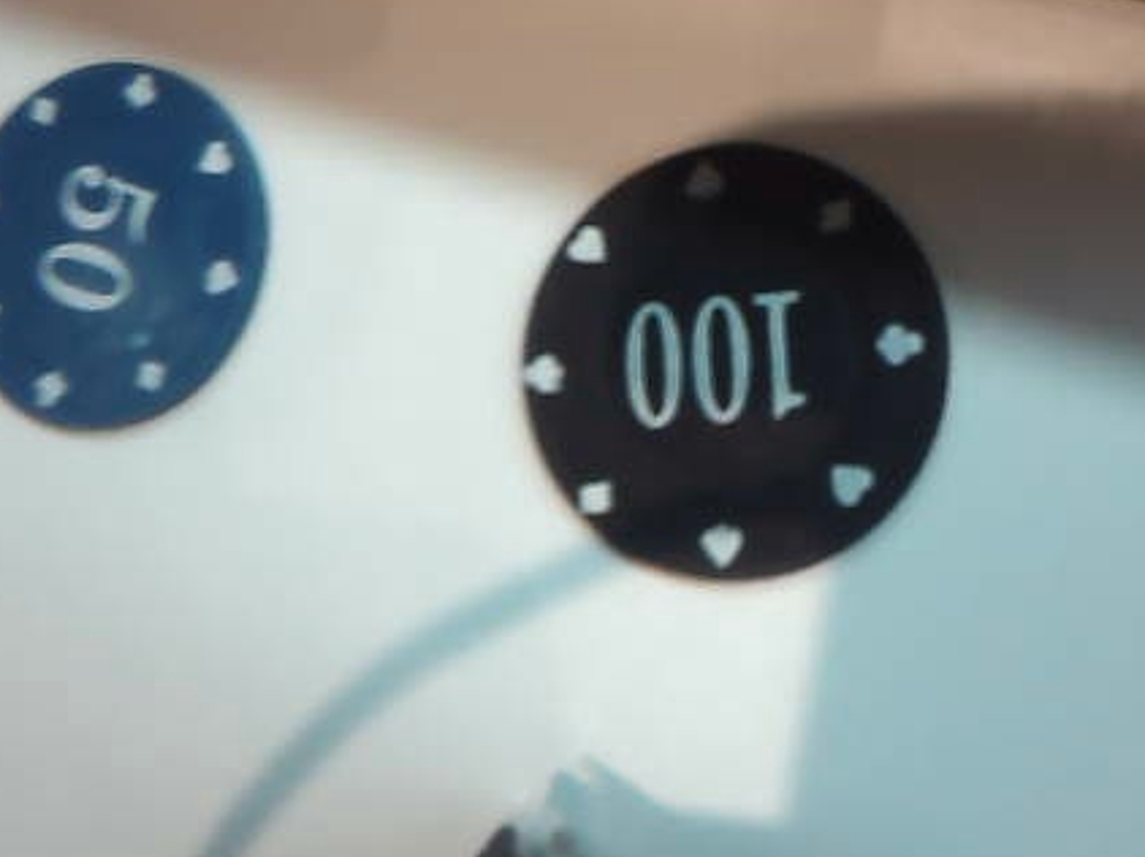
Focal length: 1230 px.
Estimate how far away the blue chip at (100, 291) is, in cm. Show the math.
True size ≈ 3.9 cm
Edge pixels: (73, 429), (146, 67)
Size in the image = √((146 − 73)² + (429 − 67)²) = 369 px
Depth = focal length × true size / size in the image = 1230 × 3.9 / 369 = 13.0 cm
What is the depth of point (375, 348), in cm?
12.1
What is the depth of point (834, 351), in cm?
10.7
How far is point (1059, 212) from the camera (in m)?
0.103
